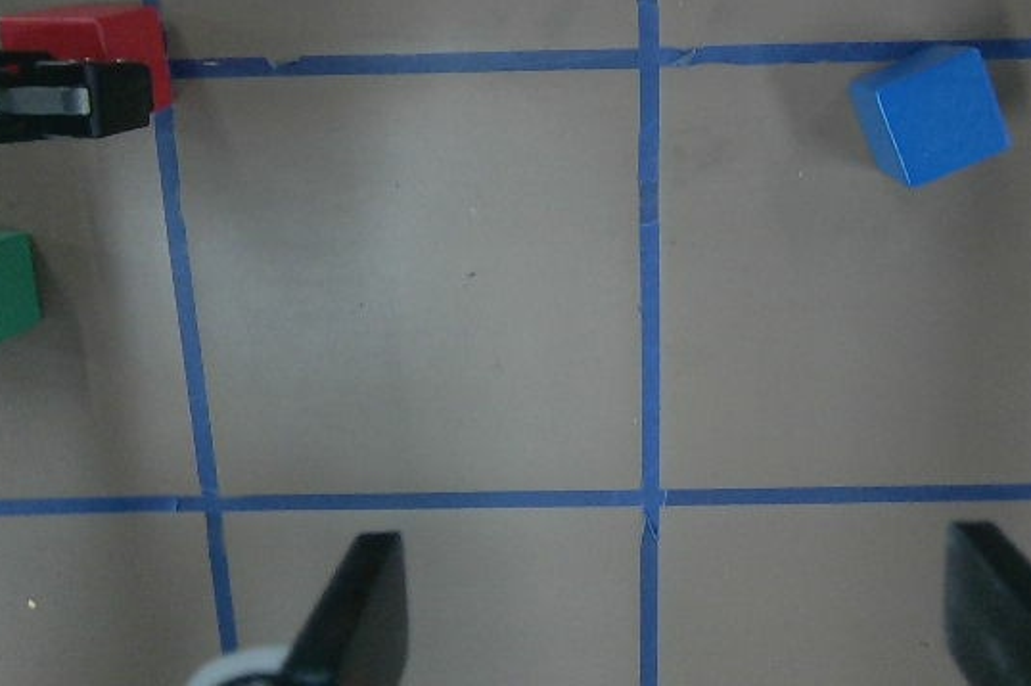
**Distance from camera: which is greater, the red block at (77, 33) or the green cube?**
The green cube

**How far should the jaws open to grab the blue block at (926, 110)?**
58 millimeters

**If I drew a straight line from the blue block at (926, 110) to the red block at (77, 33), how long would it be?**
376 millimeters

